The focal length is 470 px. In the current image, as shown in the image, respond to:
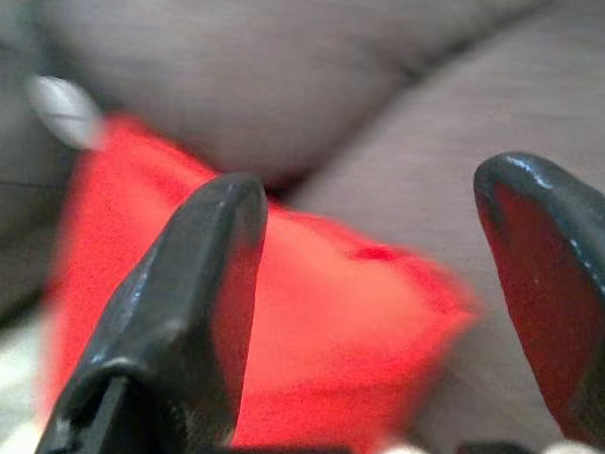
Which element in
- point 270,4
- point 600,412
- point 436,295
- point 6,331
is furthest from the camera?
point 6,331

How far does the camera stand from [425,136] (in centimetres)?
32.8

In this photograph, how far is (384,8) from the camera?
0.310 meters

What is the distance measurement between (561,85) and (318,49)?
171mm

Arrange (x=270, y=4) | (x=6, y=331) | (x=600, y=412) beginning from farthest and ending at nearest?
(x=6, y=331) > (x=270, y=4) > (x=600, y=412)

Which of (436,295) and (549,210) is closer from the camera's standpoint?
(549,210)

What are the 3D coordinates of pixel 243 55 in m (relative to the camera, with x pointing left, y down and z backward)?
(0.037, -0.109, -0.296)

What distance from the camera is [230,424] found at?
0.072 m

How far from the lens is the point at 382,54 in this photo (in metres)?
0.309

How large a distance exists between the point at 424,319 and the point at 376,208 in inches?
4.32

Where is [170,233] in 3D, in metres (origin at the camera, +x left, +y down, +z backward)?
(0.019, 0.001, -0.069)

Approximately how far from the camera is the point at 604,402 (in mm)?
62

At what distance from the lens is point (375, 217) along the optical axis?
0.300 meters

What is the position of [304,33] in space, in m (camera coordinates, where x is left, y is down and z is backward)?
(-0.001, -0.123, -0.295)

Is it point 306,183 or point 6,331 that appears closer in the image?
point 306,183

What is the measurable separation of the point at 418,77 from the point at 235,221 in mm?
285

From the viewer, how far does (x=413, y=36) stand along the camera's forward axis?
12.49 inches

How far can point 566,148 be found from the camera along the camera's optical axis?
269mm

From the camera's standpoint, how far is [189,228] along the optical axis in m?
0.070

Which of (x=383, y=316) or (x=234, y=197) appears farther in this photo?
(x=383, y=316)

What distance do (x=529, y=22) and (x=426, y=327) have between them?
11.64 inches

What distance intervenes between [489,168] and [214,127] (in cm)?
25.3

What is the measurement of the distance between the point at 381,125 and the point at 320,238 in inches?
4.20
